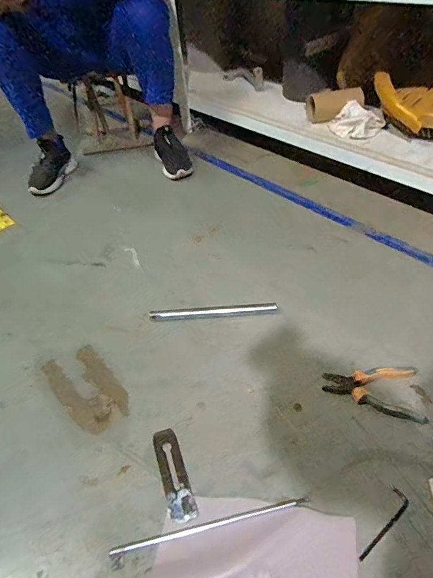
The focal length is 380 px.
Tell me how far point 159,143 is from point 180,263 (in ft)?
1.822

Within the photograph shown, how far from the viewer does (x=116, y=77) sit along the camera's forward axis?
1.483 metres

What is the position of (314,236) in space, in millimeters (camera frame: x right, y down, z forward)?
(277, -147, 1057)

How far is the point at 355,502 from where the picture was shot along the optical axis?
0.599 meters

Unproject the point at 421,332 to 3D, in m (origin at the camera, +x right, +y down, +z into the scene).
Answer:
(0.444, 0.095, 0.807)

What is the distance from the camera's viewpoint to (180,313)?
901mm

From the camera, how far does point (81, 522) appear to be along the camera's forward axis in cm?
61.3

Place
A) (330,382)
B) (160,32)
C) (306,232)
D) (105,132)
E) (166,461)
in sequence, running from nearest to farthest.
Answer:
(166,461)
(330,382)
(306,232)
(160,32)
(105,132)

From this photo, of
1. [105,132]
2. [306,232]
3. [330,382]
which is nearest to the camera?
[330,382]

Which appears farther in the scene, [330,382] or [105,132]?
[105,132]

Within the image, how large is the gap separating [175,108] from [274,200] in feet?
2.274

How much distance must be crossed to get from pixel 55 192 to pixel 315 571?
4.552ft

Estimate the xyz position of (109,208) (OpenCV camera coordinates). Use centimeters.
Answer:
(-35.6, -26.7, 126.9)

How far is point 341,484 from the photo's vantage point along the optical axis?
621mm

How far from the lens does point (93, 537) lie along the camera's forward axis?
597 mm

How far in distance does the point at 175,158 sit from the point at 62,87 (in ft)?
1.687

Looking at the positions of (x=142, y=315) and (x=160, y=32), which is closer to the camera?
(x=142, y=315)

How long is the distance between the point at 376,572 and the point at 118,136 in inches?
65.61

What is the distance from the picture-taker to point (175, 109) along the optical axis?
1.578 metres

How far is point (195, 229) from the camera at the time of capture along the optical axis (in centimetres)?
116.0

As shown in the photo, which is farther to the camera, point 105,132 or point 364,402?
point 105,132

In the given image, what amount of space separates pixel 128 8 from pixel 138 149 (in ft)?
1.769

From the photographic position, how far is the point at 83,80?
145.8 centimetres
